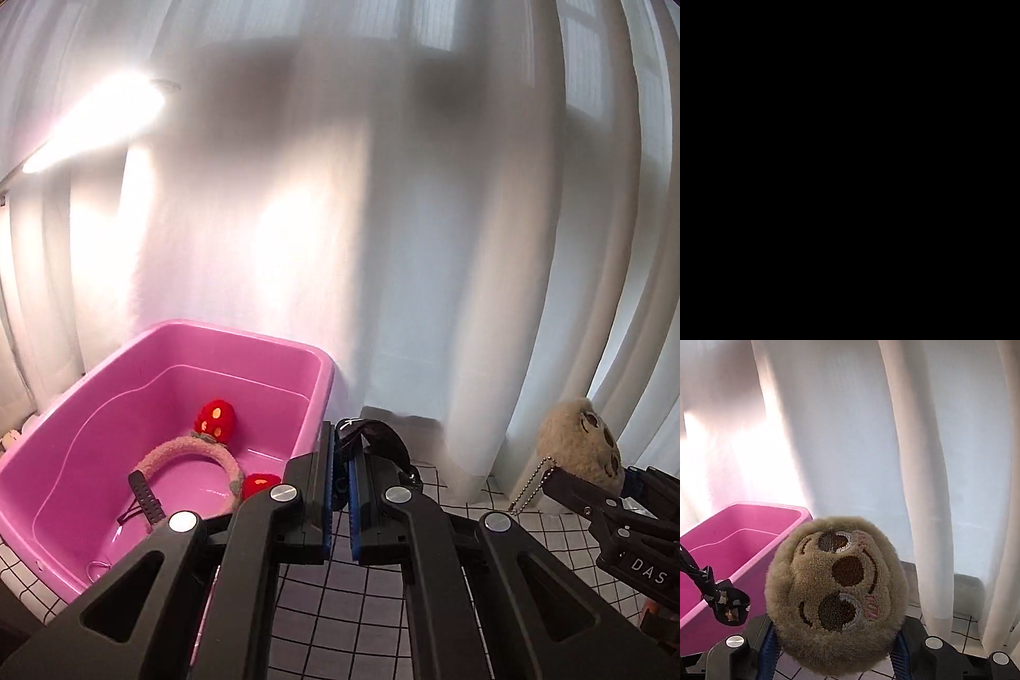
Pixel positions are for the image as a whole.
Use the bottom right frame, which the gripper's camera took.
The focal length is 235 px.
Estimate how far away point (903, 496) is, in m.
0.344
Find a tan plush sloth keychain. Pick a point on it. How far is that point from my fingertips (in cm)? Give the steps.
Where the fingertips would meet: at (835, 606), depth ≈ 12.9 cm
Tan plush sloth keychain: at (836, 603), depth ≈ 8.9 cm
Forward = object depth - fingertip depth = 8.9 - 12.9 = -4.0 cm
Right of the fingertips ≈ 0.0 cm
Down from the fingertips ≈ -1.3 cm
Straight-line distance = sqrt(forward^2 + right^2 + down^2) = sqrt((-4.0)^2 + 0.0^2 + (-1.3)^2) = 4.2 cm
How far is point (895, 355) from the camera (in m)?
0.176
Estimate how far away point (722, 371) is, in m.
0.340
